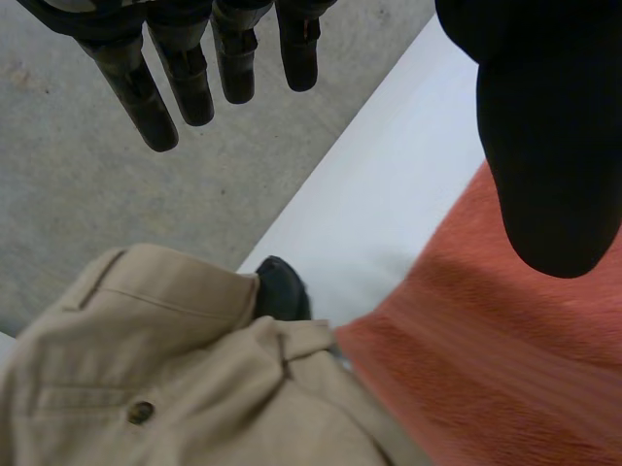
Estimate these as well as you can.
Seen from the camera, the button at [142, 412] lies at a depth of 244 mm.
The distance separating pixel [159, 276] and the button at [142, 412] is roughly 88 mm.
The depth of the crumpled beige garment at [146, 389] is 253 mm.
